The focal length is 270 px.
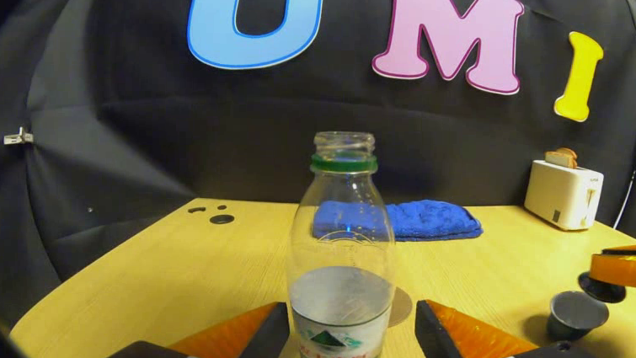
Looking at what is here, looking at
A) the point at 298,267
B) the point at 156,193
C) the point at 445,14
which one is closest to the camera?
the point at 298,267

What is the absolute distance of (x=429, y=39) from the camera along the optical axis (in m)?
0.433

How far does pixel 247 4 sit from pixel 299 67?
0.196 m

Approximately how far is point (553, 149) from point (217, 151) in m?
0.871

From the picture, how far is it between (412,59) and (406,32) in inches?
2.55

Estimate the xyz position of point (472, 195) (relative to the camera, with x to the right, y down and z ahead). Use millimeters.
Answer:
(391, 48, 602)

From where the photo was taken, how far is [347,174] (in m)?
0.116

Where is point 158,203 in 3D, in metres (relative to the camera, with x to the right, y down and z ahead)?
(-0.394, 0.065, 0.577)

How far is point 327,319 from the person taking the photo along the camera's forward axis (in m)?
0.121

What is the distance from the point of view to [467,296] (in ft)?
0.921

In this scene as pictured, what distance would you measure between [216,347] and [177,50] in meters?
0.591

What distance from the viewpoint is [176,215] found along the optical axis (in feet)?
1.747

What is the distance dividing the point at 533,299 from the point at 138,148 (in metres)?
0.822

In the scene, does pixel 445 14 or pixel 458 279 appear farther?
pixel 445 14

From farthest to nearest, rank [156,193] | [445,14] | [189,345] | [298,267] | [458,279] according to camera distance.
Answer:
[156,193]
[445,14]
[458,279]
[298,267]
[189,345]

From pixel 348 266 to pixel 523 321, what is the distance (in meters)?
0.289

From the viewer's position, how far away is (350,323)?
12.1cm

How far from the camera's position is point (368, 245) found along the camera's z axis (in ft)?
0.392

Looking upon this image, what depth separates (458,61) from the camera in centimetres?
45.0

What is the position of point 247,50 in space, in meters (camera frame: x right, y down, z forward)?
(-0.145, -0.280, 0.456)

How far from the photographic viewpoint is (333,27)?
43.8 centimetres

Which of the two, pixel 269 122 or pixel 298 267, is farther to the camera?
pixel 269 122
